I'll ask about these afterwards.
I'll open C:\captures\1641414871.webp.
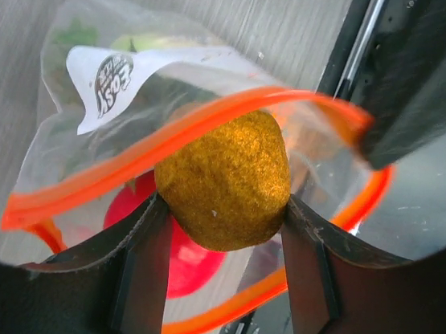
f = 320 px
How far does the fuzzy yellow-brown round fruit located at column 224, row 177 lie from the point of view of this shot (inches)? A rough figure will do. 5 inches
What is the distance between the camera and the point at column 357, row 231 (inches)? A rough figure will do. 19 inches
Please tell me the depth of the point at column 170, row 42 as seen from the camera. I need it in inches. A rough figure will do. 13 inches
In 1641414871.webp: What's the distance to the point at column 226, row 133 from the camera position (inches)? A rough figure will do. 5 inches
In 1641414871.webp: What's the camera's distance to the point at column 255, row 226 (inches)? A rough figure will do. 5 inches
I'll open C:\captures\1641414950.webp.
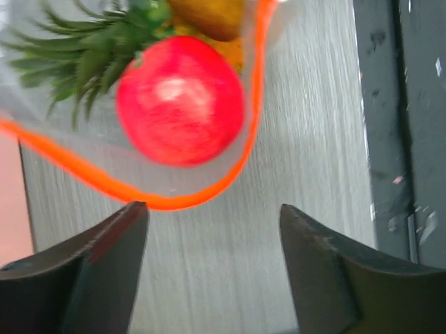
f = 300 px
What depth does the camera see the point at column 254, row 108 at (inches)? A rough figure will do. 14 inches
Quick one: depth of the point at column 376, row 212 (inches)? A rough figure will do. 13 inches
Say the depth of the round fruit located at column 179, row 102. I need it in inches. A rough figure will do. 6 inches
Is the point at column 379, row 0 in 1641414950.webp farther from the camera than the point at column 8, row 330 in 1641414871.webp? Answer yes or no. Yes
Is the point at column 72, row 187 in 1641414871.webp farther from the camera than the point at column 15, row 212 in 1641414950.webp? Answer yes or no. No
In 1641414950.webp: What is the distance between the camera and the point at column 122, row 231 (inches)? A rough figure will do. 4 inches
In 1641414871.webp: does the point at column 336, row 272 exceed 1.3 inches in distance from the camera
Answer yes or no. Yes
